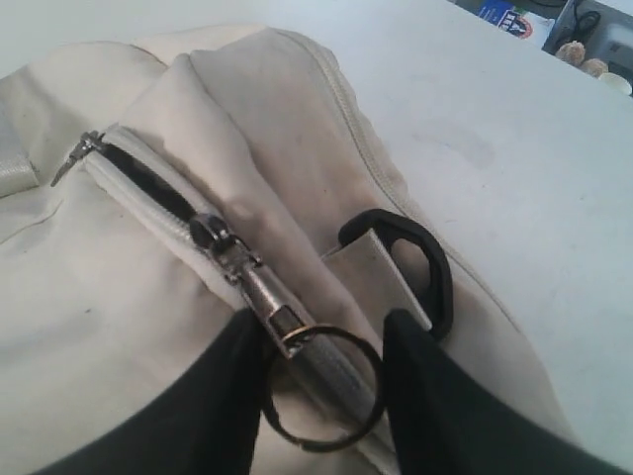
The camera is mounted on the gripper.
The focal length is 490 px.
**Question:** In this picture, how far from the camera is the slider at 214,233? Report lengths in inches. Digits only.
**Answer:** 4.6

